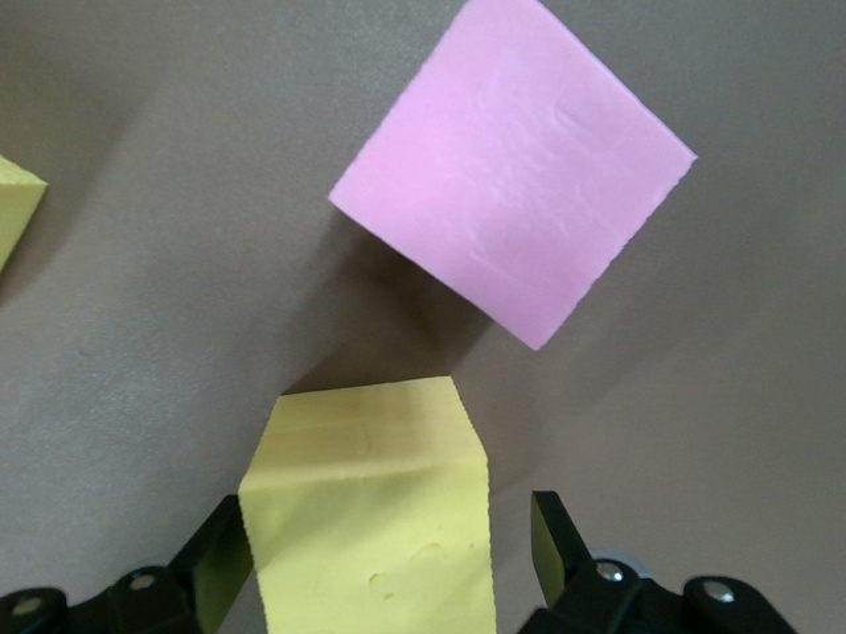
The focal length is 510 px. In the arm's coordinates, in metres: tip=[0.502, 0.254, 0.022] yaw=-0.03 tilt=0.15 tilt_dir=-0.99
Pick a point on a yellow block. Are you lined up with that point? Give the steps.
Yellow block: at (364, 530)
Spot straight below the gripper: (392, 505)
Offset right in the image ≈ -0.009 m
Offset up in the image ≈ 0.017 m, after correcting for the viewing angle (in raw pixels, the point is below the landing spot)
Image right, in the arm's axes = (cos(yaw), sin(yaw)) = (cos(-0.03), sin(-0.03)) = (1.000, -0.030)
Image up, in the arm's axes = (-sin(yaw), cos(yaw)) = (0.030, 1.000)
Move = offset right * image right + offset up * image up = -0.009 * (1.000, -0.030) + 0.017 * (0.030, 1.000) = (-0.008, 0.017) m
New position = tip + move = (0.502, 0.254) + (-0.008, 0.017) = (0.494, 0.271) m
Length of the move = sqrt((-0.008)^2 + 0.017^2) = 0.019 m
Lined up (within 0.02 m)? 0.019 < 0.02, so yes
